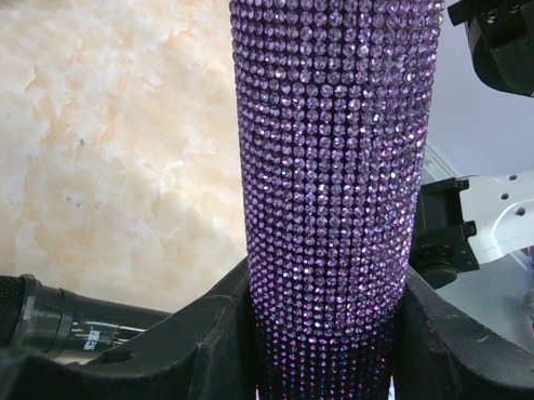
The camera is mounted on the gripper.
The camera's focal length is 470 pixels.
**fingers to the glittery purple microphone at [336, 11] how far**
9.2 cm

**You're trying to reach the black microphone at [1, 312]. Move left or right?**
Left

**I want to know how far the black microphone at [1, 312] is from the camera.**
24.5 cm

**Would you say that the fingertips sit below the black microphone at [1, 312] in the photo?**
No

